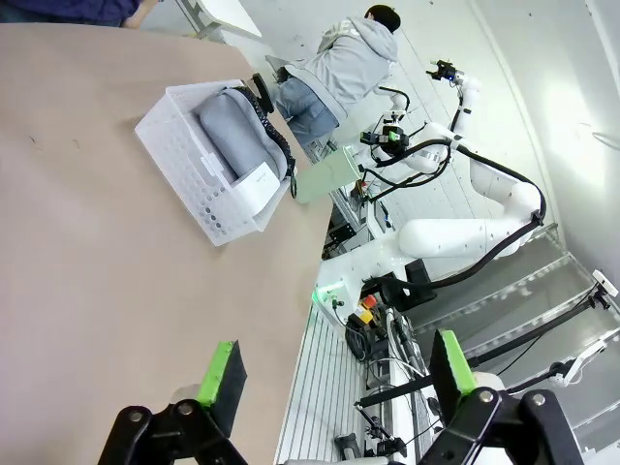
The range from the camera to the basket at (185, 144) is 1.3ft.
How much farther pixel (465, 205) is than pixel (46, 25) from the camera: 10.9ft.
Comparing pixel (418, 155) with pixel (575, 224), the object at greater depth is pixel (575, 224).
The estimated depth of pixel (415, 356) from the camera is 4.2ft.
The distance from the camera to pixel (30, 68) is 0.9ft.
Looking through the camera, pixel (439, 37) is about 9.4ft away.
